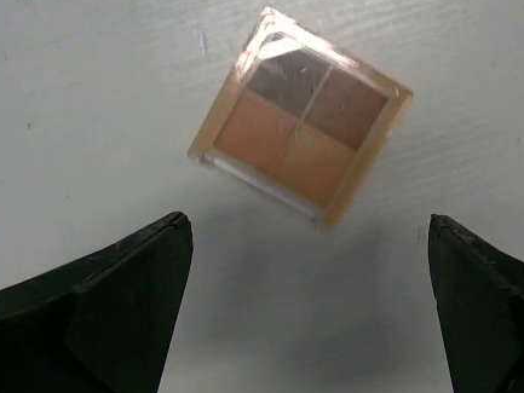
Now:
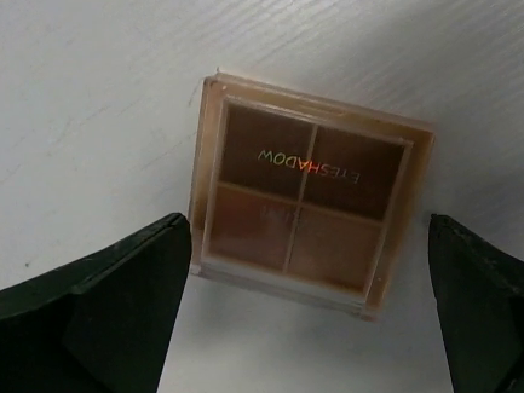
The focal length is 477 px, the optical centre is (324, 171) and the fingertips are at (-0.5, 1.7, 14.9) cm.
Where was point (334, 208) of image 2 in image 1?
[326, 132]
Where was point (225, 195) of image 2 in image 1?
[247, 102]
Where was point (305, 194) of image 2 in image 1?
[307, 116]
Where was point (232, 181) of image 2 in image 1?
[256, 92]
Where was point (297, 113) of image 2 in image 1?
[321, 53]
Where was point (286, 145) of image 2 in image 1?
[306, 74]
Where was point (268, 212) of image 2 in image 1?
[275, 121]
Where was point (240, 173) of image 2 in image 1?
[264, 86]
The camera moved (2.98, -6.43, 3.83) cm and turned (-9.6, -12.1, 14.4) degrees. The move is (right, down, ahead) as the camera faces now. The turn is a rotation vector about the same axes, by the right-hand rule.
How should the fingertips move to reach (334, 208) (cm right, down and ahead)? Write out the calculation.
Same point in image 1: (326, 132)
Lens distortion: small
Corrected for the turn = (326, 132) rotated by (9.6, 12.1, -14.4) degrees = (408, 36)
Parallax in y = 36 - 208 = -172 px
Pixels from centre = 36 - 171 = -135 px
Depth = (focal length * move down - pixels from centre * move ahead) / parallax = (477 * (-6.43) - (-135) * 3.83) / (-172) = (-3067.11 - (-517.05)) / (-172) = -2550.06 / (-172) = 14.8 cm
Right of the camera = (x - centre x) * depth / focal length = (334 - 324) * 14.8 / 477 = 0.3 cm
Down from the camera = (y - centre y) * depth / focal length = (208 - 171) * 14.8 / 477 = 1.1 cm
Offset = (right, down, depth) - fingertips = (0.3, 1.1, 14.8) - (-0.5, 1.7, 14.9) = (0.8, -0.6, -0.1) cm
Between the fingers? yes
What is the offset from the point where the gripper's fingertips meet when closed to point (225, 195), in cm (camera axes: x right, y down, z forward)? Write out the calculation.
Same point in image 1: (247, 102)
Lens distortion: small
Corrected for the turn = (247, 102) rotated by (9.6, 12.1, -14.4) degrees = (321, 29)
Parallax in y = 29 - 195 = -166 px
Pixels from centre = 29 - 171 = -142 px
Depth = (focal length * move down - pixels from centre * move ahead) / parallax = (477 * (-6.43) - (-142) * 3.83) / (-166) = (-3067.11 - (-543.86)) / (-166) = -2523.25 / (-166) = 15.2 cm
Right of the camera = (x - centre x) * depth / focal length = (225 - 324) * 15.2 / 477 = -3.2 cm
Down from the camera = (y - centre y) * depth / focal length = (195 - 171) * 15.2 / 477 = 0.8 cm
Offset = (right, down, depth) - fingertips = (-3.2, 0.8, 15.2) - (-0.5, 1.7, 14.9) = (-2.7, -0.9, 0.3) cm
Between the fingers? maybe
